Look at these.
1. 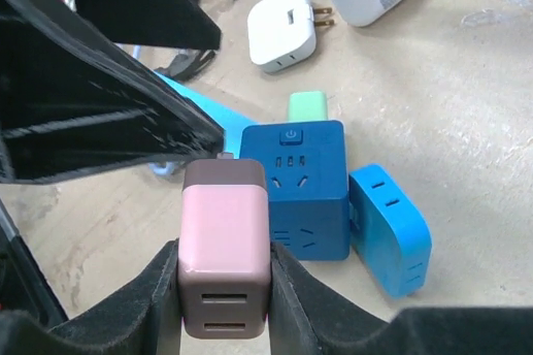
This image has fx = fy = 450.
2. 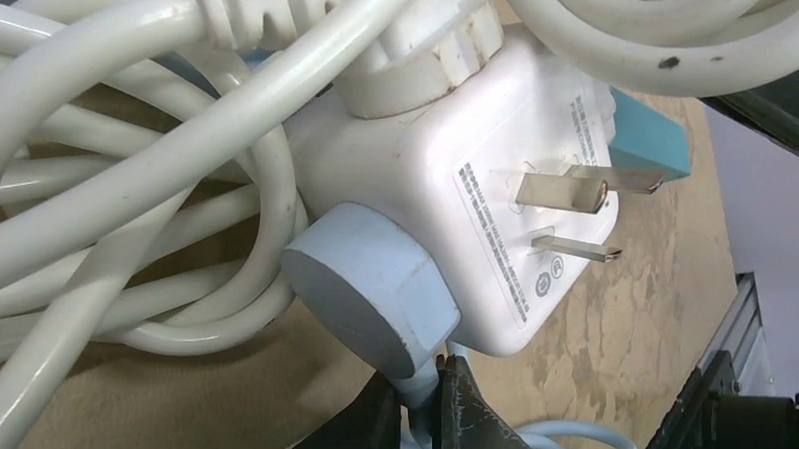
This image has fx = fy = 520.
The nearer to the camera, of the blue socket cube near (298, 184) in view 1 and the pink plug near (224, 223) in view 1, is the pink plug.
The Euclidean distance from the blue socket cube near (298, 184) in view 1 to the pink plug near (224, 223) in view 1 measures 11.6 centimeters.
